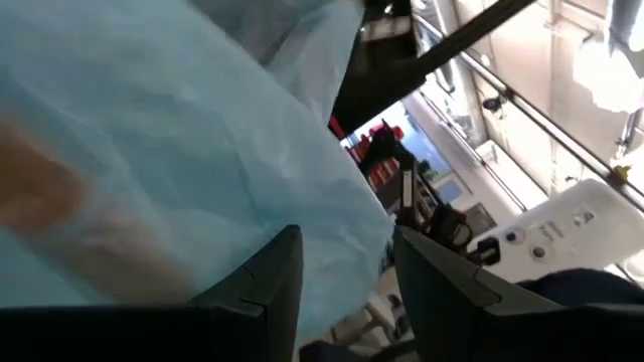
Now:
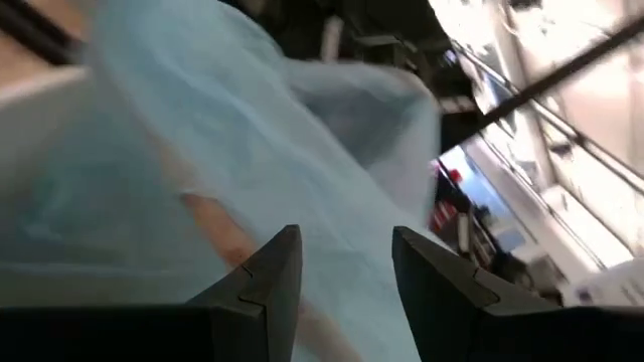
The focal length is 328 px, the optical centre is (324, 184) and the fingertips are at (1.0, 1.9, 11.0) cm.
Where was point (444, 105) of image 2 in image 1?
[375, 28]
